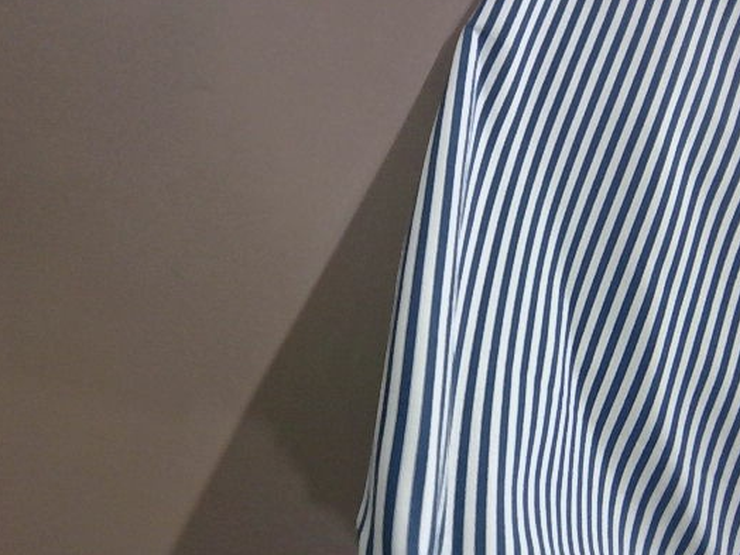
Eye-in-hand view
* **estimated depth of the surface at (x=256, y=112) (millimetres):** 236
* **the surface at (x=322, y=278) to the surface at (x=312, y=28) straight line (millimetres):** 92
* **depth at the surface at (x=254, y=112) (millimetres):** 236
* **viewer distance to the surface at (x=322, y=278) (millimetres):** 233
* **camera depth of the surface at (x=579, y=486) (millimetres):** 235
* **farther one between the surface at (x=115, y=427) and the surface at (x=428, y=366):** surface at (x=115, y=427)
* **camera depth of the surface at (x=312, y=28) (millimetres):** 242
